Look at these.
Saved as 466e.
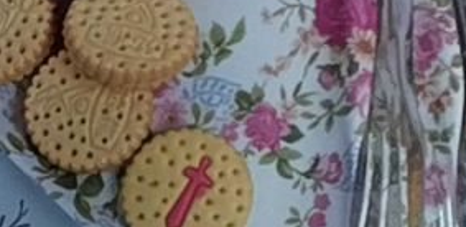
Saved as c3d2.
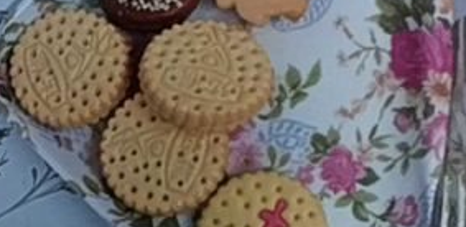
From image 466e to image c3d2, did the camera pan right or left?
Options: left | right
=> left
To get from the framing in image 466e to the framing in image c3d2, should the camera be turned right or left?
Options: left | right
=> left
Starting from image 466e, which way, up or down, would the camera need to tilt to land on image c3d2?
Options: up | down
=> up
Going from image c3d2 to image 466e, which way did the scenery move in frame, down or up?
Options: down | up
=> up
